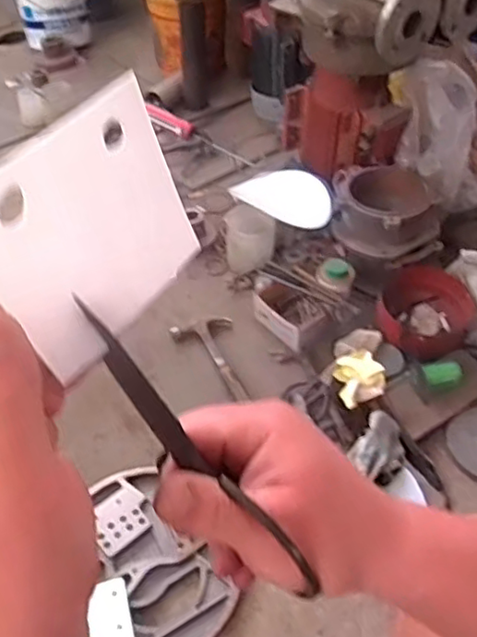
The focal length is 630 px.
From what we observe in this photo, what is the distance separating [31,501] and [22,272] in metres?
0.081

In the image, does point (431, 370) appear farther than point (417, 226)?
No

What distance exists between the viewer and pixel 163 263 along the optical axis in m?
0.280

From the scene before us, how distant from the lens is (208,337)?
56.35 inches

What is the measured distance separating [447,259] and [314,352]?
0.512 metres

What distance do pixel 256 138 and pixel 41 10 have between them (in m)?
1.163

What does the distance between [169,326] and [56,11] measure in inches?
70.13

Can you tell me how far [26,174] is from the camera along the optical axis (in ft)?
0.721

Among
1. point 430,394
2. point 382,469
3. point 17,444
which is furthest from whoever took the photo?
point 430,394

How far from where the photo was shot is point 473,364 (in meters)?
1.412

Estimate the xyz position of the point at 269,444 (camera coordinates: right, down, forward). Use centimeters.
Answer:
(1.5, 6.1, 31.0)

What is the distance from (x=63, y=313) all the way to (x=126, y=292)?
0.031 metres

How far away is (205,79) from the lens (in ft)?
7.255

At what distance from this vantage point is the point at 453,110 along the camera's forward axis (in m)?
1.679

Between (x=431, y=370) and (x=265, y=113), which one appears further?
(x=265, y=113)

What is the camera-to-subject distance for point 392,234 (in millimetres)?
1456

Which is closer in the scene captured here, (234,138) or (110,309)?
(110,309)

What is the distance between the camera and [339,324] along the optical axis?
1.412 metres

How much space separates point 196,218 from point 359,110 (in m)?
0.500

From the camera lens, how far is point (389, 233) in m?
1.460

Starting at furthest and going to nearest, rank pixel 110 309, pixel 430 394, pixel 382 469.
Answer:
pixel 430 394 → pixel 382 469 → pixel 110 309

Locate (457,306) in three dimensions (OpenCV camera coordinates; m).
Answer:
(0.508, -0.030, 1.468)

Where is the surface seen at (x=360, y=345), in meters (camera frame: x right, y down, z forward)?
(0.270, 0.060, 1.403)
